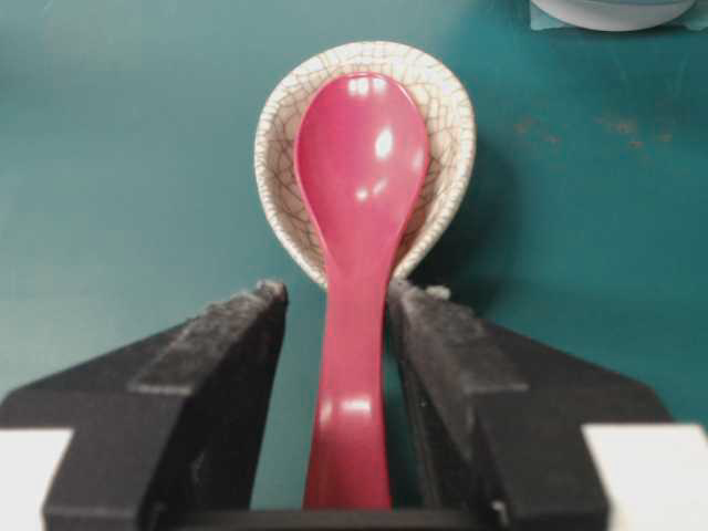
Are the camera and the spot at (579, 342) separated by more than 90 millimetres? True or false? True.
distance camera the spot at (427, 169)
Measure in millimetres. ~202 millimetres.
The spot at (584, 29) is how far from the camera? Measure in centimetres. ~26 centimetres.
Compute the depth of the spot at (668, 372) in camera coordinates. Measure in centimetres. ~19 centimetres.
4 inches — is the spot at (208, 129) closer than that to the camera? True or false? False.
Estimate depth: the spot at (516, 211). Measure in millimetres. ~220 millimetres.
